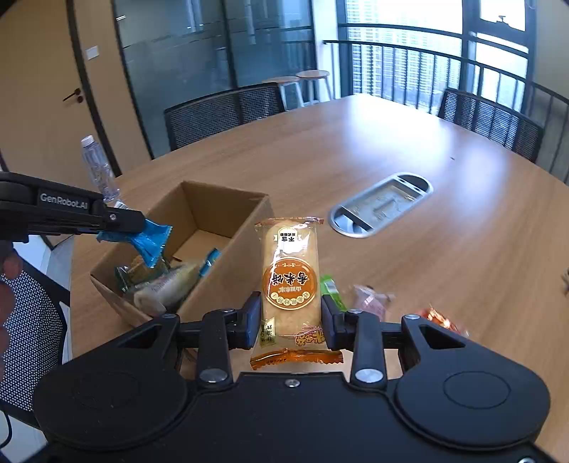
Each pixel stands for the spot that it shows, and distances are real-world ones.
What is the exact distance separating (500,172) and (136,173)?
1.022m

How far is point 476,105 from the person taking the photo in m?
0.760

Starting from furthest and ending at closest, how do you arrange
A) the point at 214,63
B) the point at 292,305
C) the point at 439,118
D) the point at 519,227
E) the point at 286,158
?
the point at 214,63
the point at 439,118
the point at 286,158
the point at 519,227
the point at 292,305

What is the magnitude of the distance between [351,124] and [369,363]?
814 mm

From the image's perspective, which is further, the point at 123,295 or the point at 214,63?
the point at 214,63

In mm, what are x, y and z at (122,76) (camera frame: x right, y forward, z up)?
(-1210, 1367, 1145)

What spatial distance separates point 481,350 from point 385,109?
1004 millimetres

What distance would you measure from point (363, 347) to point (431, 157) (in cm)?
64.9

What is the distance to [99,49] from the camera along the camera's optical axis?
3.726 feet

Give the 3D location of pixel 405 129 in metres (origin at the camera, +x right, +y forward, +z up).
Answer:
(0.353, 0.724, 0.331)

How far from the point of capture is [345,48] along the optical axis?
1.916 meters

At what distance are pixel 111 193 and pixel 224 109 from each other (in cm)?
54.5

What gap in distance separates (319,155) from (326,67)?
210.6cm

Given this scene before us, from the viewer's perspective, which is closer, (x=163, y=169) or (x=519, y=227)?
(x=519, y=227)

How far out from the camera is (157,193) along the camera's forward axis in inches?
22.42

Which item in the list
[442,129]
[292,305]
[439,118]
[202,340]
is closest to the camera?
[202,340]

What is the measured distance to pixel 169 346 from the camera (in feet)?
0.233

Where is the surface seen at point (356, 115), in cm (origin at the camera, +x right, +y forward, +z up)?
(22.2, 82.2, 40.8)

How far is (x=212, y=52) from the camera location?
1.667 meters

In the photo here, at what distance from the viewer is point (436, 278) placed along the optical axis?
33.4 centimetres

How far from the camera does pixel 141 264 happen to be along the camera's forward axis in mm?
309

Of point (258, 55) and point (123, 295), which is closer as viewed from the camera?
point (123, 295)

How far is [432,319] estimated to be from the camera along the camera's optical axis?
0.266m
